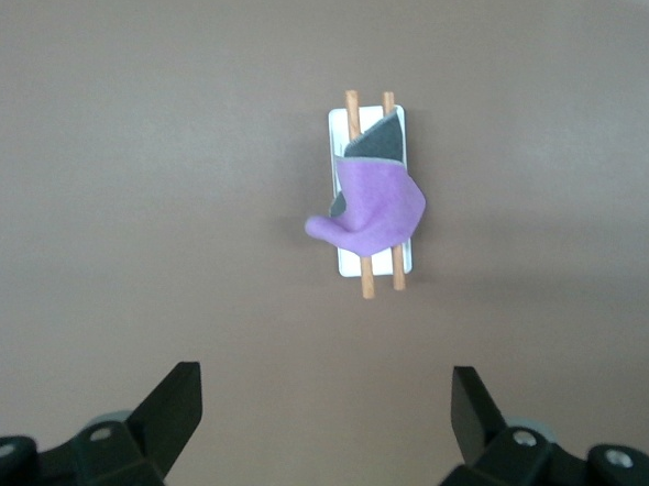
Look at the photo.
[request] What three-part shift, in the hand's frame, reaches the wooden rod located at (352,96)? Measure in inches. Round it. Answer in a sentence.
[reply] Getting the fingertips onto the wooden rod located at (352,96) requires moving 0 inches right, 7 inches up and 13 inches forward.
